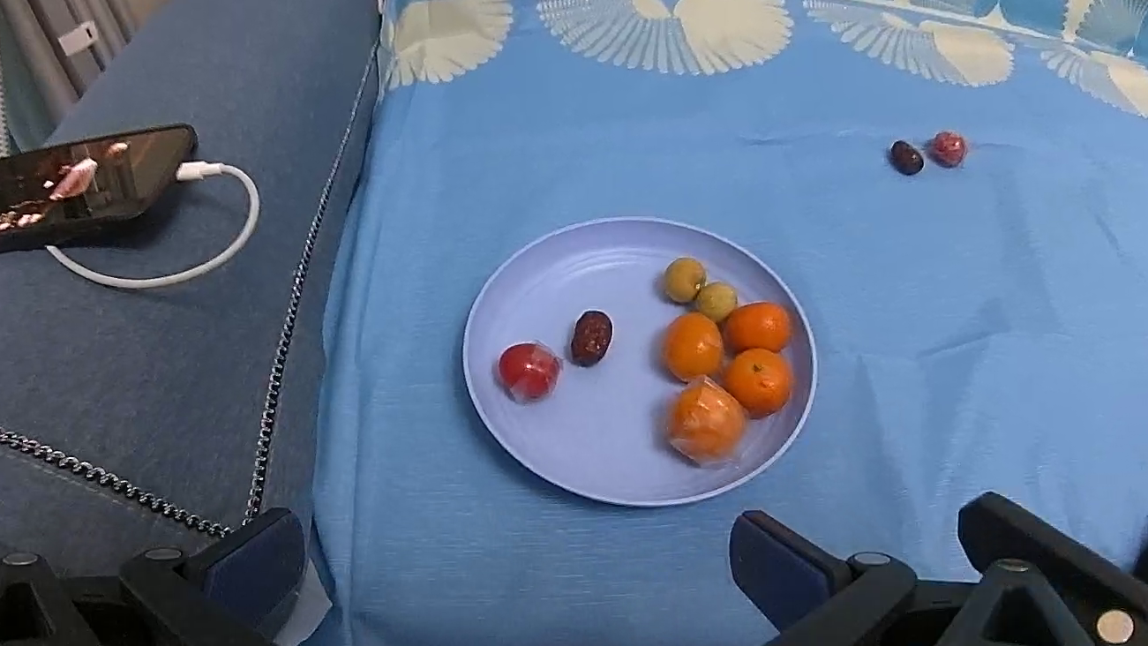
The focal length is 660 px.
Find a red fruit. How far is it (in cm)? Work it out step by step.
Location: (528, 370)
Endpoints: (512, 345), (546, 395)
Size in pixels = sqrt((546 - 512)^2 + (395 - 345)^2) = 60 px
Real size ≈ 3.3 cm
Distance = focal length * real size / size in pixels = 660 * 3.3 / 60 = 36.3 cm
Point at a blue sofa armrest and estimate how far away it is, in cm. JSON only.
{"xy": [78, 422], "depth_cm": 22.2}
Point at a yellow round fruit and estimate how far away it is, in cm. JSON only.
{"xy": [685, 274], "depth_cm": 39.5}
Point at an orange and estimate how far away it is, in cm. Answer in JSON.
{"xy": [759, 378], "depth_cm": 33.7}
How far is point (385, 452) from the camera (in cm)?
35.6
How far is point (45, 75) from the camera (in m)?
0.644
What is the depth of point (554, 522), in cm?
32.8
